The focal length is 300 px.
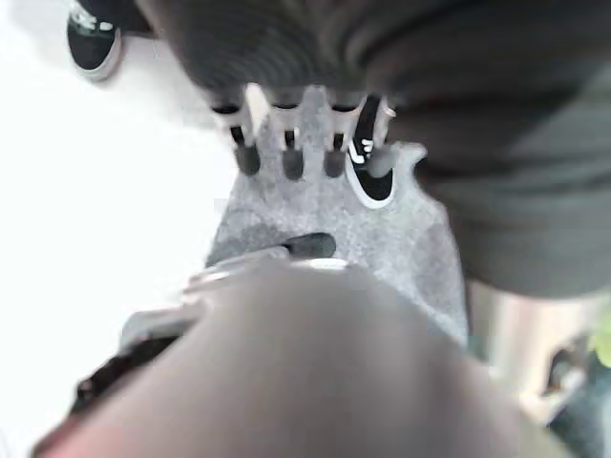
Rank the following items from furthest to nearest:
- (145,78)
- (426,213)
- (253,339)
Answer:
(426,213) > (145,78) > (253,339)

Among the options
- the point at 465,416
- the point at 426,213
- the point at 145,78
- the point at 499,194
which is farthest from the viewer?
the point at 426,213

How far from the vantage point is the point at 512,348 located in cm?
12.8

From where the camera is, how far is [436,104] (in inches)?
2.86

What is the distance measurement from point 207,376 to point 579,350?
155 mm

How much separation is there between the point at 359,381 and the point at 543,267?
7.2 centimetres

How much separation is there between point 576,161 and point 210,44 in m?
0.11

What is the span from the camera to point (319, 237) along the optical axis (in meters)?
0.62

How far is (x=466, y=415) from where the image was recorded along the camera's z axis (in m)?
0.10

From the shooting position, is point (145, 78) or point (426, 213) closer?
point (145, 78)

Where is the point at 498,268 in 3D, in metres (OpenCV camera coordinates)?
(0.065, 0.008, 0.102)

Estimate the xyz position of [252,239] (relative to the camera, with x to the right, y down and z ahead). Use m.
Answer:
(-0.129, -0.013, 0.651)

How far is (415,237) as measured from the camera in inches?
28.07

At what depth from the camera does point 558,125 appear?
61 mm

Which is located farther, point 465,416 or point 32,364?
point 32,364

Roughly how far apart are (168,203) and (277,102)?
522mm

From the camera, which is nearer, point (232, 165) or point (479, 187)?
point (479, 187)

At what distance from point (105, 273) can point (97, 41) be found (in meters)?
0.43

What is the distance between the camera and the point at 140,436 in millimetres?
89

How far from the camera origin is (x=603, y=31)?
0.05 m

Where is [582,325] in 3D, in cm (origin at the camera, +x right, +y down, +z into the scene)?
(10.6, 3.2, 11.4)

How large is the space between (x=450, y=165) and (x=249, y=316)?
10.6 cm

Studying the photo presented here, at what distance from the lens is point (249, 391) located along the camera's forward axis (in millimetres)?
104
